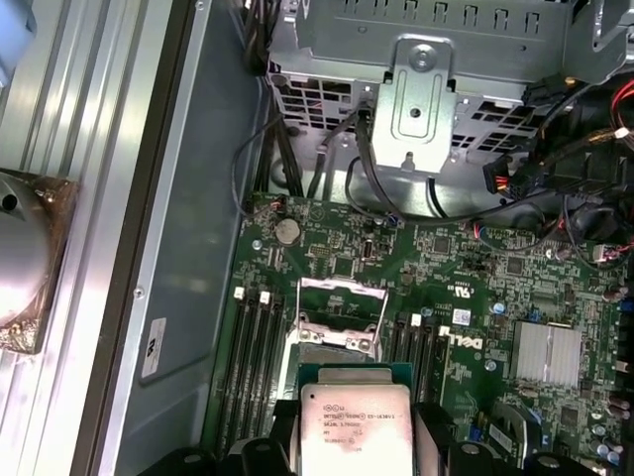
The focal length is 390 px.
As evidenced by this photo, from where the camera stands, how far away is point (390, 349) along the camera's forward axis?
30.0 centimetres

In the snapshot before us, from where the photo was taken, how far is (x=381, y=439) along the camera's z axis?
5.67 inches

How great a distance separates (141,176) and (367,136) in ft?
0.46

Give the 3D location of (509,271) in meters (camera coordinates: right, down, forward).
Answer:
(0.151, 0.022, 0.305)

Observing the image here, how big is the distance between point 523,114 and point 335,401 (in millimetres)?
220

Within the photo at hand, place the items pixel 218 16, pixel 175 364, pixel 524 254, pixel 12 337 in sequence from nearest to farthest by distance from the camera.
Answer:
pixel 218 16 < pixel 175 364 < pixel 524 254 < pixel 12 337

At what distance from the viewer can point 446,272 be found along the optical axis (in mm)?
309

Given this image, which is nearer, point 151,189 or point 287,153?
point 151,189

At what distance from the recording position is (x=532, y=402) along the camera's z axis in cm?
29.3

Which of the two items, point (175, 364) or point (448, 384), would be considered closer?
point (175, 364)

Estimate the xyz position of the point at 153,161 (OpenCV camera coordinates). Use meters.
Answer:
(-0.074, -0.037, 0.177)

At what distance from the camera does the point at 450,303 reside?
30.6cm

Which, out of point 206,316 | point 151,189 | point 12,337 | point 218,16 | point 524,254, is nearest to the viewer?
point 151,189

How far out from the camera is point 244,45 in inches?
10.46

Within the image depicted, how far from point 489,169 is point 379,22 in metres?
0.12

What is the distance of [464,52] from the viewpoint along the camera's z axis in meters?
0.24

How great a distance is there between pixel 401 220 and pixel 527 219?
0.11 metres

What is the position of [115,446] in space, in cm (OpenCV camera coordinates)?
(-8.5, 8.6, 16.3)

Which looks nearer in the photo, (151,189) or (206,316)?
(151,189)

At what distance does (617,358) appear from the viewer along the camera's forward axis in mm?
292

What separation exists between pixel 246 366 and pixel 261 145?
18.7cm

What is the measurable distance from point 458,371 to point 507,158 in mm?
163

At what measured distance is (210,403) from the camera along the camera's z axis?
307 mm
